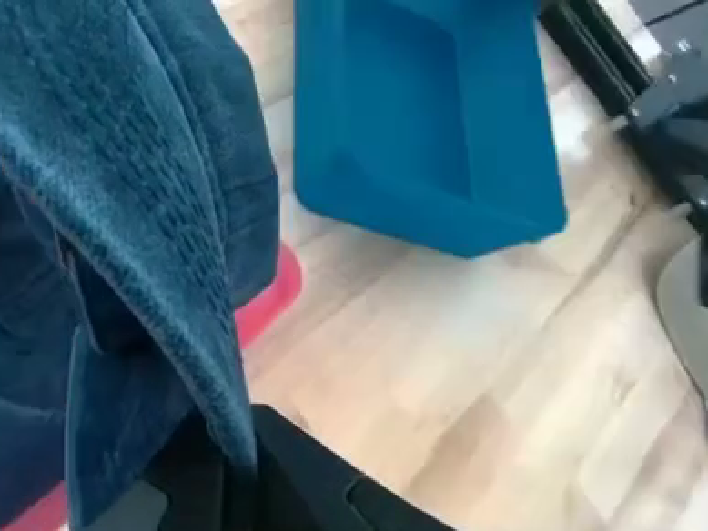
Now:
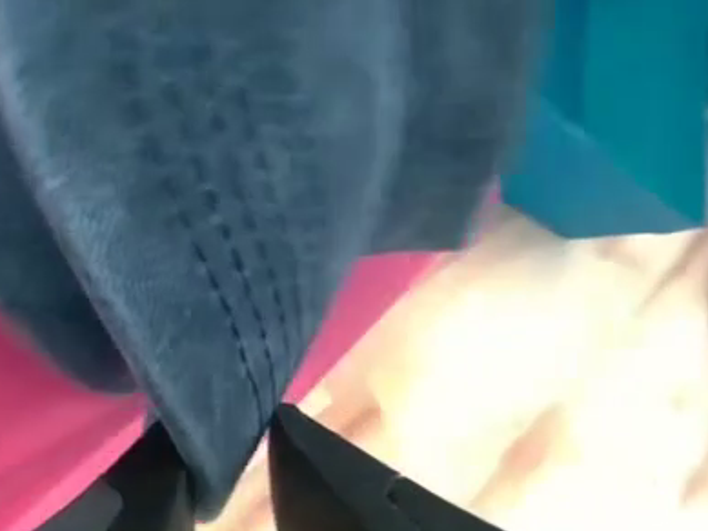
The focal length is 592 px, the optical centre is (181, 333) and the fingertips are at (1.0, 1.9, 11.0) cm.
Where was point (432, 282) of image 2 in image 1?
[342, 314]
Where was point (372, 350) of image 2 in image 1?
[293, 374]
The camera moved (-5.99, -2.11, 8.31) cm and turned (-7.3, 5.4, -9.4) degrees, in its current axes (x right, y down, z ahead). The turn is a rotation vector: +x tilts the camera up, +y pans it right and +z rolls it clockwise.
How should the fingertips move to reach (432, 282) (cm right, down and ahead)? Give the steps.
In image 1: (342, 314)
Lens distortion: small
Corrected for the turn = (342, 314) rotated by (7.3, -5.4, 9.4) degrees = (292, 261)
Shift in x = 292 - 432 = -140 px
Pixels from centre = 292 - 181 = 111 px
Depth = (focal length * move right - pixels from centre * move ahead) / shift = (592 * (-5.99) - 111 * 8.31) / (-140) = (-3546.08 - 922.41) / (-140) = -4468.49 / (-140) = 31.9 cm
Right of the camera = (x - centre x) * depth / focal length = (432 - 181) * 31.9 / 592 = 13.5 cm
Down from the camera = (y - centre y) * depth / focal length = (282 - 333) * 31.9 / 592 = -2.7 cm
From the fingertips = (right, down, depth) - fingertips = (13.5, -2.7, 31.9) - (1.0, 1.9, 11.0) = (12.5, -4.6, 20.9) cm
Would closing now pinch that exact spot? no
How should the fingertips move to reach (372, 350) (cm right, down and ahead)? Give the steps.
In image 1: (293, 374)
Lens distortion: small
Corrected for the turn = (293, 374) rotated by (7.3, -5.4, 9.4) degrees = (234, 312)
Shift in x = 234 - 372 = -138 px
Pixels from centre = 234 - 181 = 53 px
Depth = (focal length * move right - pixels from centre * move ahead) / shift = (592 * (-5.99) - 53 * 8.31) / (-138) = (-3546.08 - 440.43) / (-138) = -3986.51 / (-138) = 28.9 cm
Right of the camera = (x - centre x) * depth / focal length = (372 - 181) * 28.9 / 592 = 9.3 cm
Down from the camera = (y - centre y) * depth / focal length = (350 - 333) * 28.9 / 592 = 0.8 cm
From the fingertips = (right, down, depth) - fingertips = (9.3, 0.8, 28.9) - (1.0, 1.9, 11.0) = (8.3, -1.1, 17.9) cm
Would closing now pinch that exact spot? no
